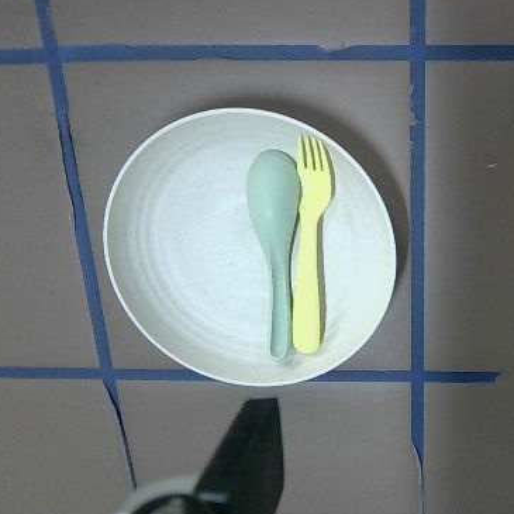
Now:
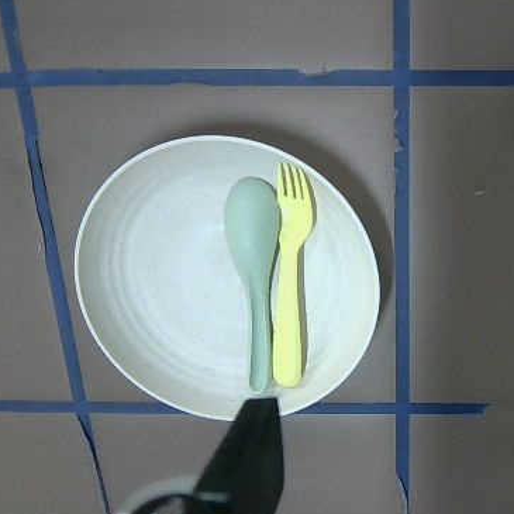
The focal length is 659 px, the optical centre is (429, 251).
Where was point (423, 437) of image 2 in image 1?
[437, 405]
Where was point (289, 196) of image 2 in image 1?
[309, 168]
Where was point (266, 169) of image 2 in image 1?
[287, 142]
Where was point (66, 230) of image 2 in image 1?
[95, 201]
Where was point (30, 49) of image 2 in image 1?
[61, 26]
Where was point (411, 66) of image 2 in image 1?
[427, 42]
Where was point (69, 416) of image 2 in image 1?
[96, 383]
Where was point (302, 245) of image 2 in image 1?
[321, 216]
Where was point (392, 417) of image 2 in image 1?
[407, 385]
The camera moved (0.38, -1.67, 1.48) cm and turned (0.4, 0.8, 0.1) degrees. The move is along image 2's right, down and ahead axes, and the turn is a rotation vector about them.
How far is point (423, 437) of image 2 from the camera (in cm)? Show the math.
Match in image 1: (437, 405)
Lens distortion: small
Corrected for the turn = (437, 405) rotated by (-0.4, -0.8, -0.1) degrees = (428, 410)
Disparity in y = 410 - 437 = -27 px
Pixels from centre = 410 - 251 = 159 px
Depth = (focal length * move down - pixels from centre * move ahead) / disparity = (659 * (-1.67) - 159 * 1.48) / (-27) = (-1100.53 - 235.32) / (-27) = -1335.85 / (-27) = 49.5 cm
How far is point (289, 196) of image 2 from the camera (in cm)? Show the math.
Match in image 1: (309, 168)
Lens distortion: small
Corrected for the turn = (309, 168) rotated by (-0.4, -0.8, -0.1) degrees = (299, 173)
Disparity in y = 173 - 196 = -23 px
Pixels from centre = 173 - 251 = -78 px
Depth = (focal length * move down - pixels from centre * move ahead) / disparity = (659 * (-1.67) - (-78) * 1.48) / (-23) = (-1100.53 - (-115.44)) / (-23) = -985.09 / (-23) = 42.8 cm
